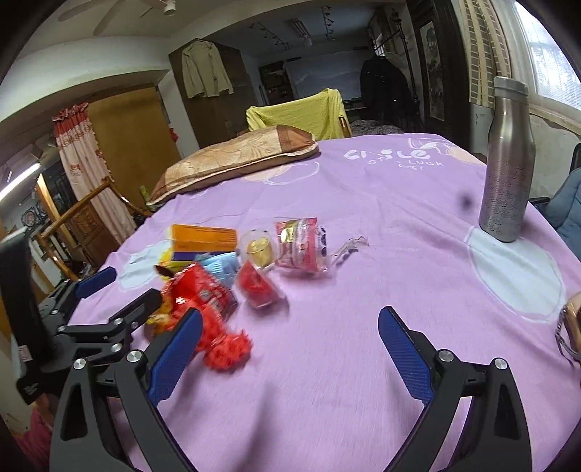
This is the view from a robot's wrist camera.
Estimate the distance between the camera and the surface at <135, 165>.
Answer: 170.7 centimeters.
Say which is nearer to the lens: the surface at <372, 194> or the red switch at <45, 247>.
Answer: I can't tell, because I don't see any red switch.
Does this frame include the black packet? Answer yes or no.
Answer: No.
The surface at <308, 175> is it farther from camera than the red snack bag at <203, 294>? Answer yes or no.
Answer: Yes.
